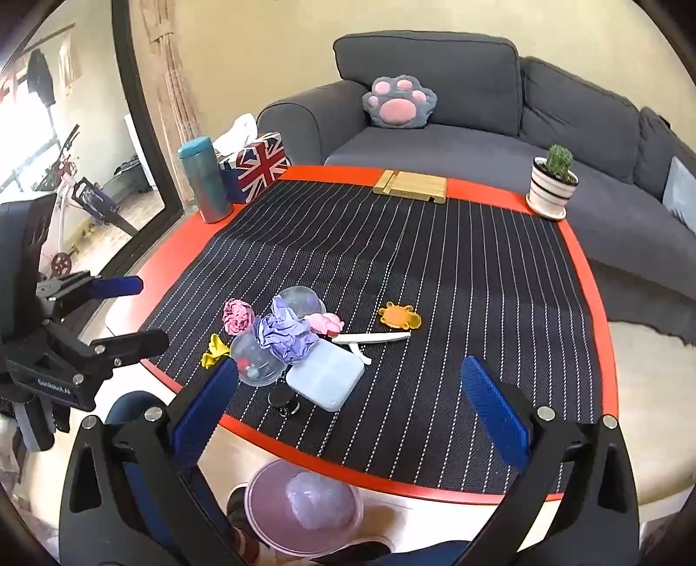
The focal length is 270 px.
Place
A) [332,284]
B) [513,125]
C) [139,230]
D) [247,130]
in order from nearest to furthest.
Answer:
[332,284] → [247,130] → [513,125] → [139,230]

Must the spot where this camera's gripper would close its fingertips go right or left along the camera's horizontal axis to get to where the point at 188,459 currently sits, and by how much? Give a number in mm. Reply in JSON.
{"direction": "left", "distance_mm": 50}

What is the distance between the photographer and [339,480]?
17.2 centimetres

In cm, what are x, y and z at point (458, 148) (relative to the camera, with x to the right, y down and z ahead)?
(34.3, -41.5, 70.9)

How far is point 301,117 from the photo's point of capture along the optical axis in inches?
24.72

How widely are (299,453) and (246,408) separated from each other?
0.219 ft

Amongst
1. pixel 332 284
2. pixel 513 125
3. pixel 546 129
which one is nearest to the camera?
pixel 332 284

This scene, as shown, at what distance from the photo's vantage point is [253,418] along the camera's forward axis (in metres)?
0.212

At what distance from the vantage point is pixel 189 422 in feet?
0.211

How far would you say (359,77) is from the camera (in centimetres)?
89.3

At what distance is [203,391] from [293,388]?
15.4 cm

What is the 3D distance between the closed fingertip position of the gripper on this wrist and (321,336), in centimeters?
13.1

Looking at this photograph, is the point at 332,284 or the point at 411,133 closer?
the point at 332,284

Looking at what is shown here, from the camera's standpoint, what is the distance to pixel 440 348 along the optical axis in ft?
0.809

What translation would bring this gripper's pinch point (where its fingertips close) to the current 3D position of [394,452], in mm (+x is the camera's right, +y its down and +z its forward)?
(37, 102, 55)

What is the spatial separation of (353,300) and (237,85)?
1295 mm

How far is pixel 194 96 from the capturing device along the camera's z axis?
3.173 ft

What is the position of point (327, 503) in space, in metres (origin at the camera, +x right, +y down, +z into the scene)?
(-0.048, 0.504, 0.456)

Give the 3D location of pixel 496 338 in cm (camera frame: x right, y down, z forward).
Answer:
(15.4, 5.8, 24.6)

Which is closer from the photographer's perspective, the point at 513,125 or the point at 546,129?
the point at 546,129

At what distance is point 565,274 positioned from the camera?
0.959 feet

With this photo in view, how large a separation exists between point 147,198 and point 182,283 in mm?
2271

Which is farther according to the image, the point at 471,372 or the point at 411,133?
the point at 411,133

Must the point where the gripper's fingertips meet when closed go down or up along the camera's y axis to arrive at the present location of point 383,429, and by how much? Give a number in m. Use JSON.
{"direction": "down", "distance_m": 0.087}

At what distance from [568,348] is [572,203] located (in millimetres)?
524

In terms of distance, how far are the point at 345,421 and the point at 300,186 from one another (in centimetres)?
44.2

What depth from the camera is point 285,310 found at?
0.225 meters
